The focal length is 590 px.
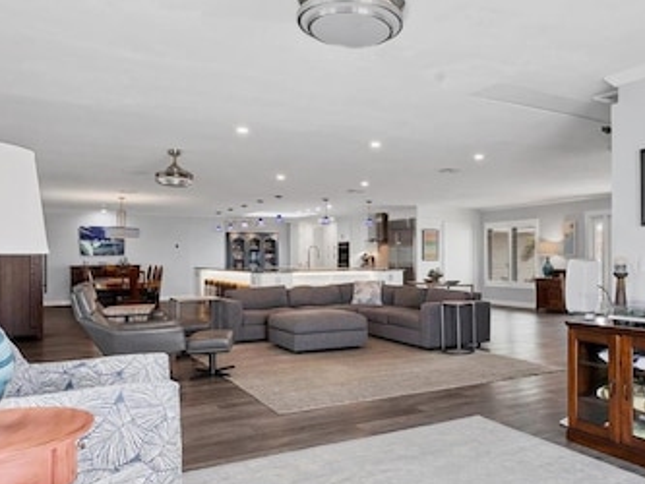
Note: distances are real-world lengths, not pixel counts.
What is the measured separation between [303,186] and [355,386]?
194 inches

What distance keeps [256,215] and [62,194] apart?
17.7ft

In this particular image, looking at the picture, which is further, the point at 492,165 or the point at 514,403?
the point at 492,165

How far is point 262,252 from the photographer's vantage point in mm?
18080

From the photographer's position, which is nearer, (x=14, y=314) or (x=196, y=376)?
(x=196, y=376)

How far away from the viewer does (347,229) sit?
15.9 metres

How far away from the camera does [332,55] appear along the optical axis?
11.7 feet

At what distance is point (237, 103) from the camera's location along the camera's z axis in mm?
4714

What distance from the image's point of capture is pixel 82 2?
2.99 m

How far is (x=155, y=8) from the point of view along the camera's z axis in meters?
3.02

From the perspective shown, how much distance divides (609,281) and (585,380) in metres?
6.67

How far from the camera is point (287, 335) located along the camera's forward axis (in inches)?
290

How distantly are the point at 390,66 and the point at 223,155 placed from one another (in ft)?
11.6

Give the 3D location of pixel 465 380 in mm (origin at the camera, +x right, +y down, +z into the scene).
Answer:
(1356, 1303, 5330)

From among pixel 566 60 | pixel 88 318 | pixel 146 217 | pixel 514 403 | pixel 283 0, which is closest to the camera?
pixel 283 0

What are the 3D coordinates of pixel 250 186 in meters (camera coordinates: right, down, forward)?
(-1.08, -0.86, 9.65)

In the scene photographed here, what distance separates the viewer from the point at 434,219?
1283 cm

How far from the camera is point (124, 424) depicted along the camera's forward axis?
2364 mm

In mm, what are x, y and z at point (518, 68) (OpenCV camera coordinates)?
(1250, -1099, 3649)

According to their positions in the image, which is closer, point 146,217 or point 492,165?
point 492,165

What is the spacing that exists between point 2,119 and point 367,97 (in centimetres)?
315

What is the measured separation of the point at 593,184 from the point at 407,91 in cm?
602

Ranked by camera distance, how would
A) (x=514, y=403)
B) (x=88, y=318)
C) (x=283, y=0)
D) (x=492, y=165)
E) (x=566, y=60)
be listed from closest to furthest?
(x=283, y=0) < (x=566, y=60) < (x=514, y=403) < (x=88, y=318) < (x=492, y=165)
